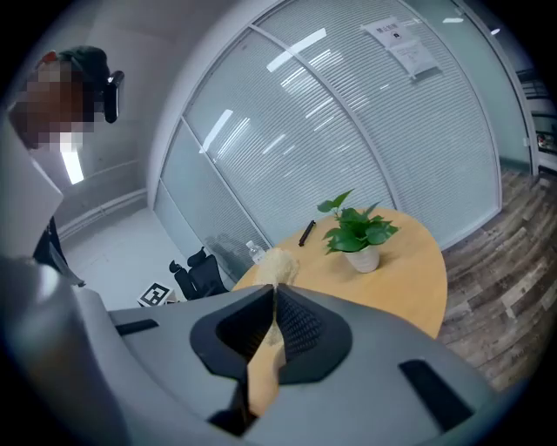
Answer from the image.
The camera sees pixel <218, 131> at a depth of 96.5 centimeters.
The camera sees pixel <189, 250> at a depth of 216.4 centimeters.
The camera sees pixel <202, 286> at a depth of 139.4 centimeters.
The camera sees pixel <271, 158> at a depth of 90.5 centimeters.
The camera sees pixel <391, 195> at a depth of 68.6 centimeters.
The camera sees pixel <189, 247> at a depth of 210.7 centimeters.
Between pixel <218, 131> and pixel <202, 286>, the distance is 170.5 centimeters.
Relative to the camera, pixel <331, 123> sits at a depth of 66.2 centimeters.
